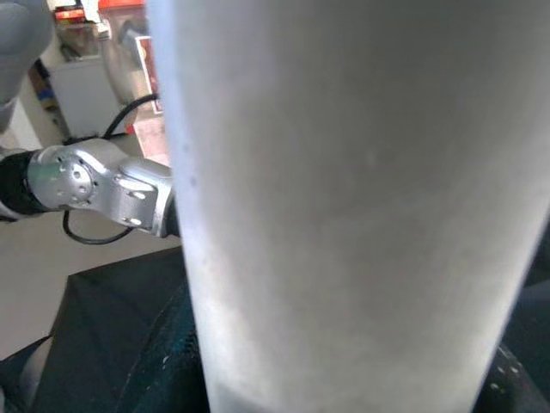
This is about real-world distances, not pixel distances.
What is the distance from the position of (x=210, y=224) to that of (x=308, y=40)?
30 mm

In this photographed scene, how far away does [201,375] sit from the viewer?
65 millimetres

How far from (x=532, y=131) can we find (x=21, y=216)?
389 millimetres

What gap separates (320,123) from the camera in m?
0.043

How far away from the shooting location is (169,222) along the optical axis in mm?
299

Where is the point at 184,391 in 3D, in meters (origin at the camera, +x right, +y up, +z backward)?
(-0.016, -0.033, -0.062)

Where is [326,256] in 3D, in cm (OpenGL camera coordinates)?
(0.7, -0.8, -4.9)

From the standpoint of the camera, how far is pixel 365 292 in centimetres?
5.1

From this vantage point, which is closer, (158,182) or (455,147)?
(455,147)

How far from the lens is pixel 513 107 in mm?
42

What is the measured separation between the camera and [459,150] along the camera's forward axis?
4.3 cm

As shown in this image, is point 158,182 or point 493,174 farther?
point 158,182

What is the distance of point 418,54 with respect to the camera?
1.54 inches

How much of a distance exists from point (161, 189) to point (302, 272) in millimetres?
262

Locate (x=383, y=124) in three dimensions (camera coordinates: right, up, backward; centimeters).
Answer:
(1.3, 0.9, -4.2)

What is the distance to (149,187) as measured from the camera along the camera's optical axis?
0.952ft

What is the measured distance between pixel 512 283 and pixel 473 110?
3.2 centimetres

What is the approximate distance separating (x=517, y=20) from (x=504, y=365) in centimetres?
6.3

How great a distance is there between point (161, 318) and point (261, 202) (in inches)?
1.54

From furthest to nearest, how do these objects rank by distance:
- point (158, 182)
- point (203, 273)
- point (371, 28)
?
point (158, 182) → point (203, 273) → point (371, 28)

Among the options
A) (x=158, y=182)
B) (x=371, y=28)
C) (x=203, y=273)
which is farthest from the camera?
(x=158, y=182)

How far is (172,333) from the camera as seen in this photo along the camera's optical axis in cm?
6.7

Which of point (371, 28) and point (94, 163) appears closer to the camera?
point (371, 28)
